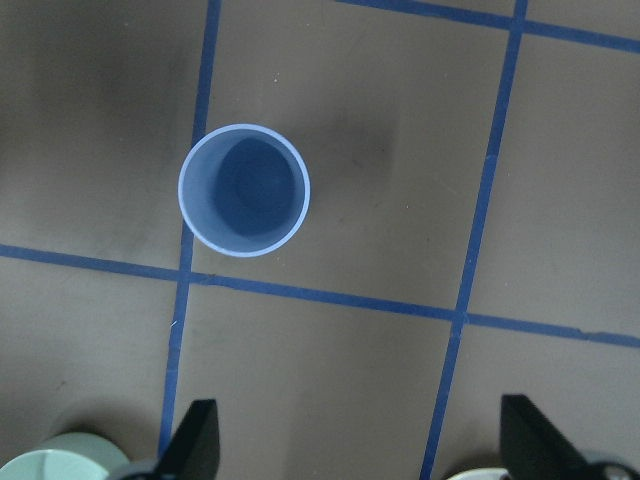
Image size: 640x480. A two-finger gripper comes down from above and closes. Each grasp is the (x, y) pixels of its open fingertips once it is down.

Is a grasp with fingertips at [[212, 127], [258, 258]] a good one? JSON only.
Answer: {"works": true}

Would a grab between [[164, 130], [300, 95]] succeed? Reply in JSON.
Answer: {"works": false, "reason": "slips"}

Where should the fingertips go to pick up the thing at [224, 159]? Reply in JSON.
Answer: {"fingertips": [[225, 122], [273, 253]]}

